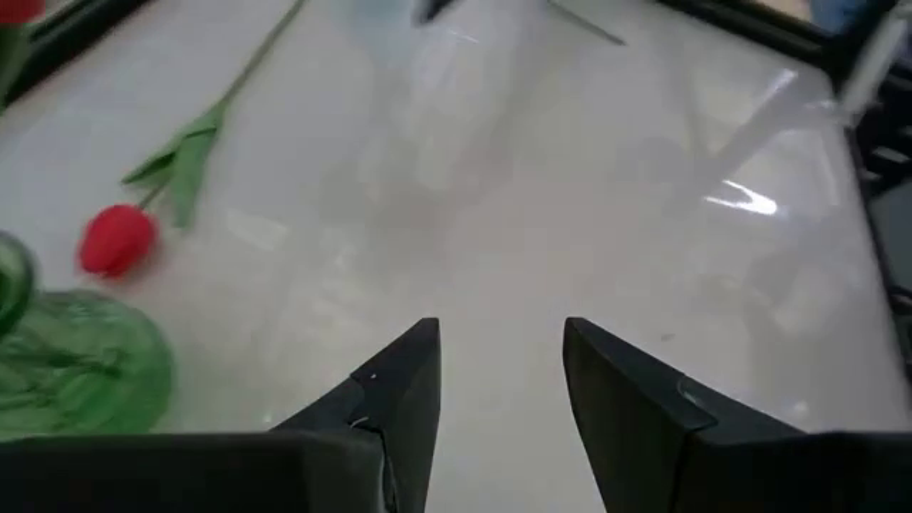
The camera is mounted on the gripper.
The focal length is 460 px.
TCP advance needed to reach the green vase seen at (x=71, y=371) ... 2 inches
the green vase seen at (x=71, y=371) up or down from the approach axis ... down
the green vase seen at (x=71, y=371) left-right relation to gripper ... left
